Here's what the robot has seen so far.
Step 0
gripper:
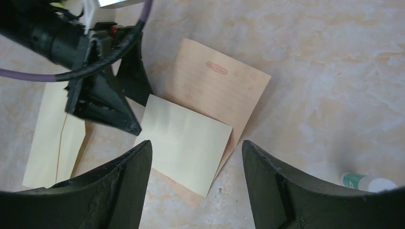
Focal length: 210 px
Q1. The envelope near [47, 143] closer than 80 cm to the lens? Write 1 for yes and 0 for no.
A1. 1

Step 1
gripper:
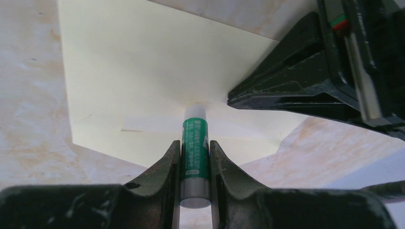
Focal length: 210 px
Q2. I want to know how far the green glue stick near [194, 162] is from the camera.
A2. approximately 12.4 cm

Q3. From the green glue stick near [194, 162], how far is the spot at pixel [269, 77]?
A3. approximately 7.2 cm

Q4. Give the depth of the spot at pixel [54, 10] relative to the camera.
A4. approximately 10.3 cm

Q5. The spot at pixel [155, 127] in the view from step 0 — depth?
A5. approximately 33.0 cm

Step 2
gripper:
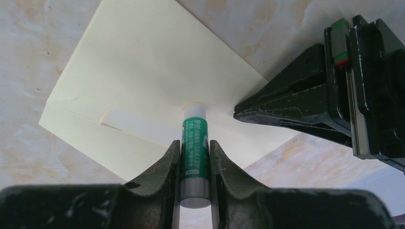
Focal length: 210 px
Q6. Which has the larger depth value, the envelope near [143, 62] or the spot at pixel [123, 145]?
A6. the spot at pixel [123, 145]

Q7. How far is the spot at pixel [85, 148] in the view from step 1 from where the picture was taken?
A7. approximately 19.0 cm

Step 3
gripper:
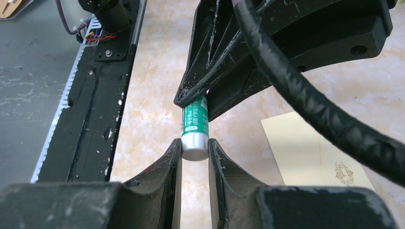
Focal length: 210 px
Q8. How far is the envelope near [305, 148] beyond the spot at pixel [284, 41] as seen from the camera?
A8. approximately 17.4 cm

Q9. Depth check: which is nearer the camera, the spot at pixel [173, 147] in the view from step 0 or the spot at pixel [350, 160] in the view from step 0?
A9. the spot at pixel [350, 160] in the view from step 0

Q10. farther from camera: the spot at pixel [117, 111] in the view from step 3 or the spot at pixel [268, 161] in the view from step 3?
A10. the spot at pixel [117, 111] in the view from step 3

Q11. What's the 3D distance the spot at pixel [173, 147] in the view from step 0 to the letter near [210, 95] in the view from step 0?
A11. approximately 9.7 cm

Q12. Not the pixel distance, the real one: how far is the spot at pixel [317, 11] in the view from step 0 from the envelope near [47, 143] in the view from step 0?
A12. approximately 52.5 cm

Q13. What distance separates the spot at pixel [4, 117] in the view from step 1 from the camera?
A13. approximately 14.6 cm

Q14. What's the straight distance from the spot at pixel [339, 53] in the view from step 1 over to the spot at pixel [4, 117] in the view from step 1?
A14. approximately 21.5 cm

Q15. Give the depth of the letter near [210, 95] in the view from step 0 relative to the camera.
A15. approximately 28.8 cm

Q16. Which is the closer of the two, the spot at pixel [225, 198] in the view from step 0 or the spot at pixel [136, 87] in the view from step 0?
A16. the spot at pixel [225, 198] in the view from step 0

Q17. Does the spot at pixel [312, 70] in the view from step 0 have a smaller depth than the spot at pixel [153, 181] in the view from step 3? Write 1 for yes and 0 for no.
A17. 0

